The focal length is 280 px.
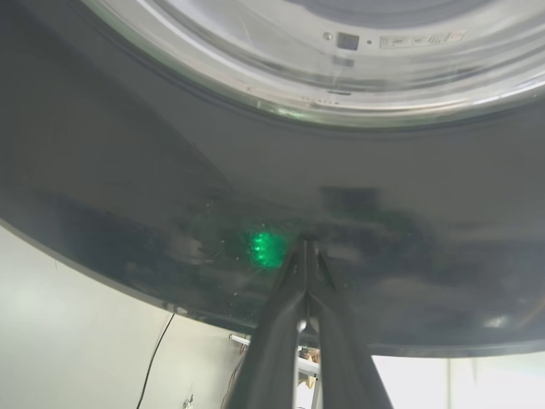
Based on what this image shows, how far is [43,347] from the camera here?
63.1cm

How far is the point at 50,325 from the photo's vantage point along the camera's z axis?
63.7 cm

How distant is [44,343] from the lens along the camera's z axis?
63.0 centimetres

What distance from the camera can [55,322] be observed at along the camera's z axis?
2.132ft

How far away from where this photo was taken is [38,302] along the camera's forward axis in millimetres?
599

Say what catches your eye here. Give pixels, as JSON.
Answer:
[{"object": "clear glass bowl", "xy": [370, 63]}]
